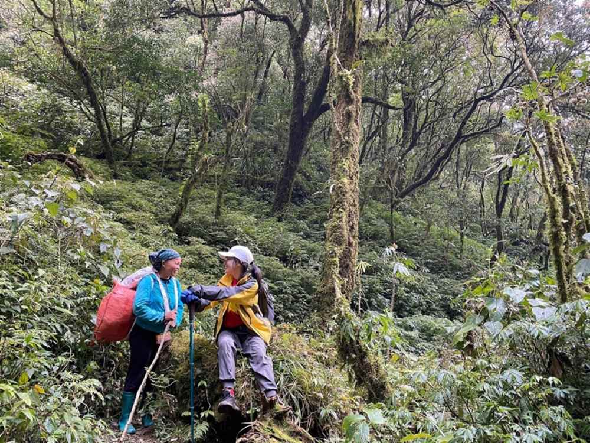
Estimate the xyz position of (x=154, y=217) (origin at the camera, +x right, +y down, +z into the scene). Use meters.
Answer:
(-3.82, -0.10, 11.08)

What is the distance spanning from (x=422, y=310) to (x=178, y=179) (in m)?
10.3

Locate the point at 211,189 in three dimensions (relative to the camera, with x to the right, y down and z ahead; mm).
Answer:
(-3375, -1300, 16516)

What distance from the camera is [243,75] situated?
653 inches

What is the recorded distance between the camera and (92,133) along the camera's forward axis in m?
15.6

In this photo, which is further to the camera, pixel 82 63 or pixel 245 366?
pixel 82 63

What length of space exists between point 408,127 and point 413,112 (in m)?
1.27

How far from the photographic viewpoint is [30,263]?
5.03 metres

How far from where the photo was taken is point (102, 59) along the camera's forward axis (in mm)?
13852

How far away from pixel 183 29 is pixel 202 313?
16940 millimetres

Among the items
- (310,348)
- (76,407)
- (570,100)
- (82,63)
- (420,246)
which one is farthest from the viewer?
(420,246)

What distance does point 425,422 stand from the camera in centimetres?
344

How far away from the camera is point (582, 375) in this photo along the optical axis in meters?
3.52

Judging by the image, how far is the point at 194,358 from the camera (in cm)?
474

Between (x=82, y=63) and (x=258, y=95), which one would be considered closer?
(x=82, y=63)

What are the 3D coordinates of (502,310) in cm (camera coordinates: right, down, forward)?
(184, 78, 361)

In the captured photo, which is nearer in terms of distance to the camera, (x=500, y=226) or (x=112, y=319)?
(x=112, y=319)

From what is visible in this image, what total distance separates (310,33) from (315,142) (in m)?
5.63

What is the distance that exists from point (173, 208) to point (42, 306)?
837 centimetres

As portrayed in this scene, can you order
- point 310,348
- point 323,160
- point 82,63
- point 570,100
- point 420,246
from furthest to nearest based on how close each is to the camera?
point 323,160
point 420,246
point 82,63
point 310,348
point 570,100

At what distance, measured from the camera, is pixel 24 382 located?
316 centimetres

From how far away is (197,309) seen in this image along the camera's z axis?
4.39 meters

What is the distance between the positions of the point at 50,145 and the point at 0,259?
10.4m
